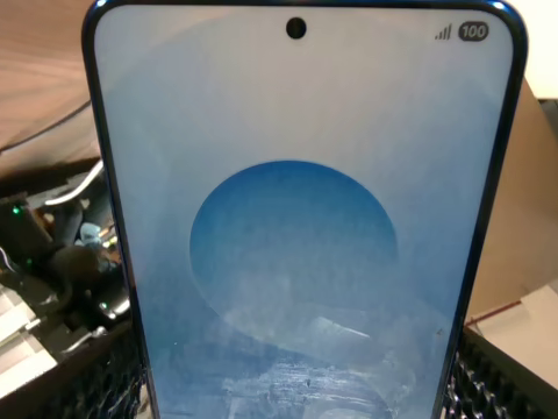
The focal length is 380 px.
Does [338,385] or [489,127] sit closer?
[489,127]

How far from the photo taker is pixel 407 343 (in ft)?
0.277

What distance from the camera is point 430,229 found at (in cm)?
7.3

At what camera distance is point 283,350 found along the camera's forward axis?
0.289 ft

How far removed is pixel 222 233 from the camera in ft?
0.254

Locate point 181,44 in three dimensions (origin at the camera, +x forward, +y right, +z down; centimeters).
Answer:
(6.4, -1.6, -2.8)

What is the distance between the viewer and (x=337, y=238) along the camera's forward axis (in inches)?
2.99

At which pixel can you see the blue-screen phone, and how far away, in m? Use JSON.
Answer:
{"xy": [295, 233], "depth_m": 0.076}

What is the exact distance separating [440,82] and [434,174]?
0.054 feet

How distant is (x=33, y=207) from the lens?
1.613ft

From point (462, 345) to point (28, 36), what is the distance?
28.8cm

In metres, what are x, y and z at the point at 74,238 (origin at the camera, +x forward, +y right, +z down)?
(0.517, -0.272, 0.038)

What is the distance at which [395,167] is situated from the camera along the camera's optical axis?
6.9 centimetres

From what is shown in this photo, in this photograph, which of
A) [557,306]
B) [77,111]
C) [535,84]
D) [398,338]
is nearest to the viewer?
[398,338]

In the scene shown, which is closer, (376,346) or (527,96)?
(376,346)

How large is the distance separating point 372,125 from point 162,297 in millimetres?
57

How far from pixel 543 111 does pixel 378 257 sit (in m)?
0.930

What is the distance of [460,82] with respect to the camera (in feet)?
0.204
